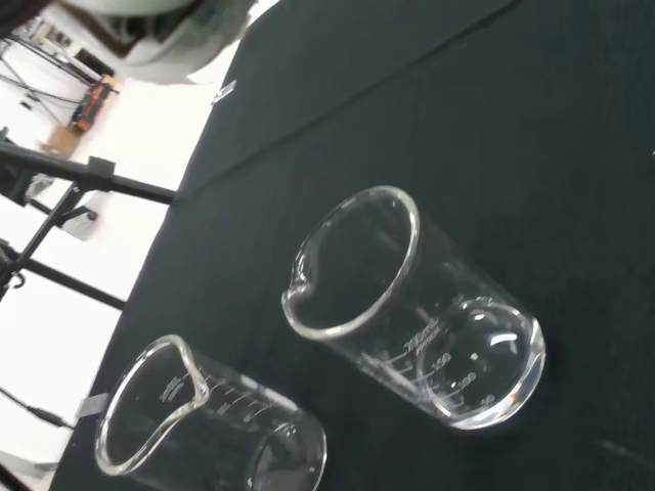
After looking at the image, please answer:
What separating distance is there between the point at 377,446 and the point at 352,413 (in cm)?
2.8

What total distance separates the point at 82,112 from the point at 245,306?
4.082 meters

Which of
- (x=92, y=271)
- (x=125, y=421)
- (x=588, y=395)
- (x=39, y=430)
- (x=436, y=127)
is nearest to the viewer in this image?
(x=588, y=395)

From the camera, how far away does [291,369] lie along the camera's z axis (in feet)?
1.287

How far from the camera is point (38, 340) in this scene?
2471 millimetres

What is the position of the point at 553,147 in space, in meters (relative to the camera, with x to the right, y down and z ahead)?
(0.121, -0.054, 0.342)

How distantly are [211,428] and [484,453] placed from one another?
0.124 m

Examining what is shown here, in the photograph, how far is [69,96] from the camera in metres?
4.078

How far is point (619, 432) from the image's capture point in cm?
23.5

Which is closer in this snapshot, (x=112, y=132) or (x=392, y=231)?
(x=392, y=231)

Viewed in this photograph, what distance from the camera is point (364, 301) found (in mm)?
277

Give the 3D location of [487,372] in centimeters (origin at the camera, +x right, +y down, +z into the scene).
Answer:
(6.4, 5.2, 25.8)

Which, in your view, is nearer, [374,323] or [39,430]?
[374,323]

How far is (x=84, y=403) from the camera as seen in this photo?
0.575 metres

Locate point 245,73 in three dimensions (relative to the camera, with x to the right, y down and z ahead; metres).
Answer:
(-0.108, -0.220, 0.794)

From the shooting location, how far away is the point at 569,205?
31.2cm

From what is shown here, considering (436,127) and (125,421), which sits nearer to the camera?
(125,421)

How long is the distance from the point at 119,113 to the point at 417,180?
4.085 metres

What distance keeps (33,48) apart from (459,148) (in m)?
4.096

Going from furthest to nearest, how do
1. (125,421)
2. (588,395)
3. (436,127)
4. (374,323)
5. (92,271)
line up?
(92,271), (436,127), (125,421), (588,395), (374,323)

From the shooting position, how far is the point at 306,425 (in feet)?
1.114

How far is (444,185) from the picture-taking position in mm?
389

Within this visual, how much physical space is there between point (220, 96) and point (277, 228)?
0.371 m
